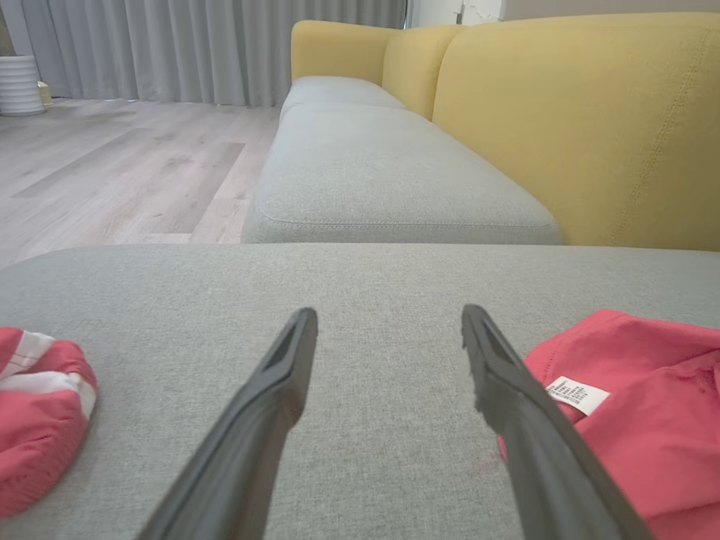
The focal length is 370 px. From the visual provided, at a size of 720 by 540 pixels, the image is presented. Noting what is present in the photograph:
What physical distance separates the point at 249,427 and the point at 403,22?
391.2 cm

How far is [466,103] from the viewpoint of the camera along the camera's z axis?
1.18 m

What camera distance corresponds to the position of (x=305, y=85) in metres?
2.02

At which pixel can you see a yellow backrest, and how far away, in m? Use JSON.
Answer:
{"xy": [619, 127], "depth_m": 0.572}

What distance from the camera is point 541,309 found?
12.22 inches

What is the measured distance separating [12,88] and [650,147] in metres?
3.56

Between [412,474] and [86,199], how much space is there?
1.67m

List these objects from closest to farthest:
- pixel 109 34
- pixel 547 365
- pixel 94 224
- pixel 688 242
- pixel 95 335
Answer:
pixel 547 365
pixel 95 335
pixel 688 242
pixel 94 224
pixel 109 34

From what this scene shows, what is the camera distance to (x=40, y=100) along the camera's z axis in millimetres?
2712

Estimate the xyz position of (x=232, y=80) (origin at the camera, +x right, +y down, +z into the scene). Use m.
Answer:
(-1.123, -1.673, 3.364)

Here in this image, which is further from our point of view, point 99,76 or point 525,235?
point 99,76

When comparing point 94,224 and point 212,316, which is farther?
point 94,224

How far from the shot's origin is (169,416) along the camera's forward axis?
0.21 metres

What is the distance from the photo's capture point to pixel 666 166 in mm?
530

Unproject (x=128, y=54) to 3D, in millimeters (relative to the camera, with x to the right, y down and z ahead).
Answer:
(-1928, -1803, 3192)

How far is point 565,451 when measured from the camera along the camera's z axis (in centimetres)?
5.7

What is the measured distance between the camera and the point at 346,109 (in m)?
1.25

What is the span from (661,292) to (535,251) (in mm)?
137
